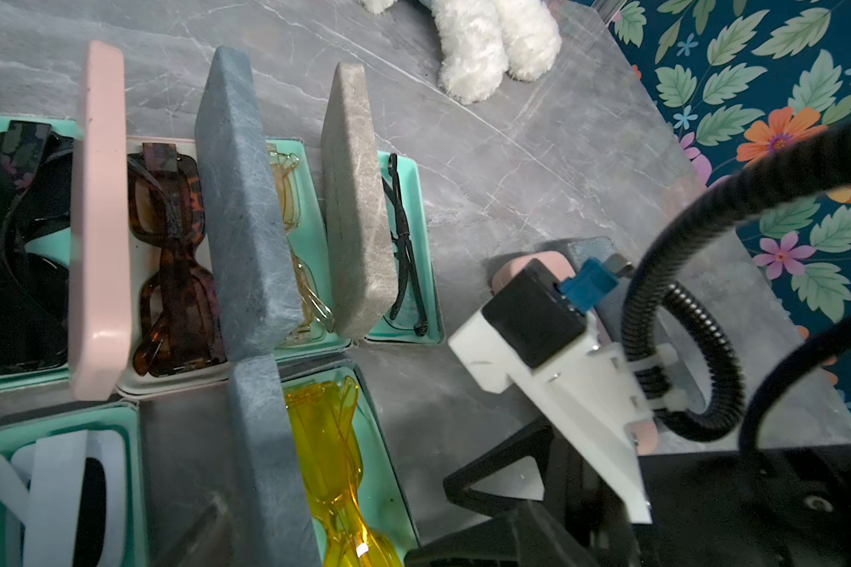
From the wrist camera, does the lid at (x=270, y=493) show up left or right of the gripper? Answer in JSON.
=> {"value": "left"}
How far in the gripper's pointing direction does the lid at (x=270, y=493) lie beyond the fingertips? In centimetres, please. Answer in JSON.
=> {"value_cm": 3.0}
